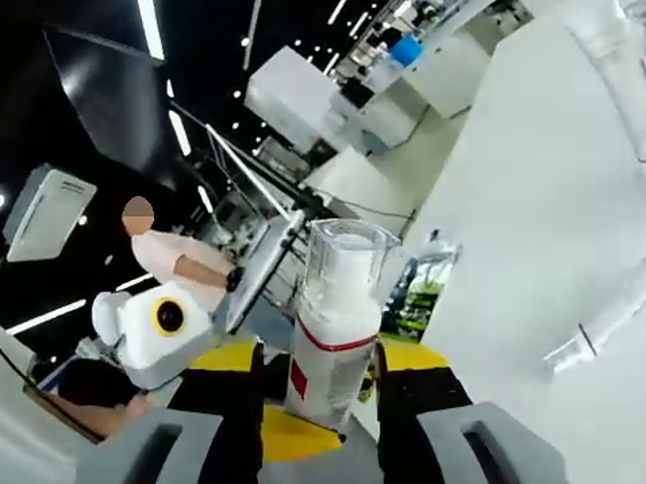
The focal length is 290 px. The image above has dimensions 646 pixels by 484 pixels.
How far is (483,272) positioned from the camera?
312 mm

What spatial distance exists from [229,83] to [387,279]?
15.102 ft

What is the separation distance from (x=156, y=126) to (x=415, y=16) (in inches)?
226.48

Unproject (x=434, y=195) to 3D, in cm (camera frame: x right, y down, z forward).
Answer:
(22.6, -9.1, 54.1)

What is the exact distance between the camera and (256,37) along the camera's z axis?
134.31 inches

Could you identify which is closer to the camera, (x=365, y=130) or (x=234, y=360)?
(x=234, y=360)

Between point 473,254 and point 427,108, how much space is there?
12.688 feet

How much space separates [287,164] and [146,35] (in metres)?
4.145

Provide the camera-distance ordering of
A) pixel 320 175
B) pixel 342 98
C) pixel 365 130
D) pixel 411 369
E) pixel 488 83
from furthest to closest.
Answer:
pixel 365 130 > pixel 342 98 > pixel 320 175 > pixel 488 83 > pixel 411 369

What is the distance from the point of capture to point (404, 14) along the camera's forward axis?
4.054m

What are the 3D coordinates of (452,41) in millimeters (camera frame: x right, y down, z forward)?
(1154, -1729, 1856)

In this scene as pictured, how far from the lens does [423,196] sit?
2.214 m

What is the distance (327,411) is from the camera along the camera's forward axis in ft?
0.367

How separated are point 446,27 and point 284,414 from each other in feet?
11.285

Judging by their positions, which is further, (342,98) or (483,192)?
(342,98)

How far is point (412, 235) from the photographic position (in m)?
0.521

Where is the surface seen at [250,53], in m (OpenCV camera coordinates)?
(-1.126, -2.912, 3.635)

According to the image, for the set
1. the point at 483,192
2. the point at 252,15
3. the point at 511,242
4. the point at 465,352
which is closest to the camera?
the point at 465,352

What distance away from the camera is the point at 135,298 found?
0.542ft

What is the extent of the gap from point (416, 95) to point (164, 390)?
162.48 inches

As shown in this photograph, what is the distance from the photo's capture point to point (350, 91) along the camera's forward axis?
3.396 m

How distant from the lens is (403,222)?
7.057ft

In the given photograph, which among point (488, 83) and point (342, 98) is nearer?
point (488, 83)
